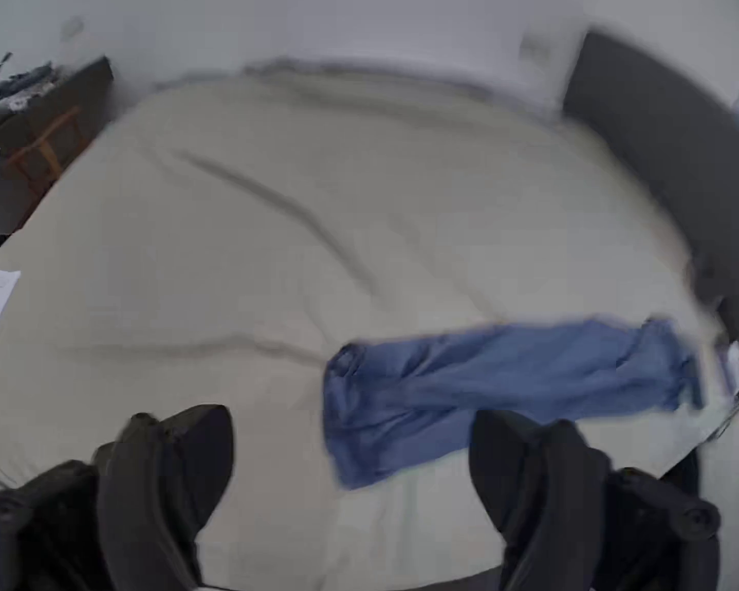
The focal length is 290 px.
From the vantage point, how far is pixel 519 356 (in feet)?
1.163

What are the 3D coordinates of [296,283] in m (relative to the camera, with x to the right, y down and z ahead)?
(-0.096, -0.015, 0.380)

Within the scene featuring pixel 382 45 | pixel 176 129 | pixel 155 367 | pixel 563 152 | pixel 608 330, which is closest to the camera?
pixel 155 367

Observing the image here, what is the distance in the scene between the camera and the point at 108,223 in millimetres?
407

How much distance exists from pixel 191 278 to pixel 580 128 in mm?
1474

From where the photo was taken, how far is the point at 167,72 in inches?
33.69

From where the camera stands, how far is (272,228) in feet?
1.405

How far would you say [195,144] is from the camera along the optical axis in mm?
557

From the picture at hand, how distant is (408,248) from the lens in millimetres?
432

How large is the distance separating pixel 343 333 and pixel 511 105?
1.091 metres

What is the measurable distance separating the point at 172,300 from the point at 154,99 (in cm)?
104.2

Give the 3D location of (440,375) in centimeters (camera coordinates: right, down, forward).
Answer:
(8.3, 9.3, 32.8)

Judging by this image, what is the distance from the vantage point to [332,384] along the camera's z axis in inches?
12.30

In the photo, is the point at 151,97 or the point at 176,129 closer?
the point at 176,129

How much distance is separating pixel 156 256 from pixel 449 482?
0.507m

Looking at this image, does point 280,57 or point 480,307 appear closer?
point 480,307

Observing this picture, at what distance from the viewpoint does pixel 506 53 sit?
0.940m

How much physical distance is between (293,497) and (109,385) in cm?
26.9

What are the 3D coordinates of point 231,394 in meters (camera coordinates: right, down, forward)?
(-0.152, 0.113, 0.292)

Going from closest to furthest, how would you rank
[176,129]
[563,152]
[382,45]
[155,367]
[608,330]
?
1. [155,367]
2. [608,330]
3. [176,129]
4. [563,152]
5. [382,45]

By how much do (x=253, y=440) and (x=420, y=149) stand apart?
0.619 m

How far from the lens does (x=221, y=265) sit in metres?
0.382

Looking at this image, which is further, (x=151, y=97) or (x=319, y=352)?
(x=151, y=97)
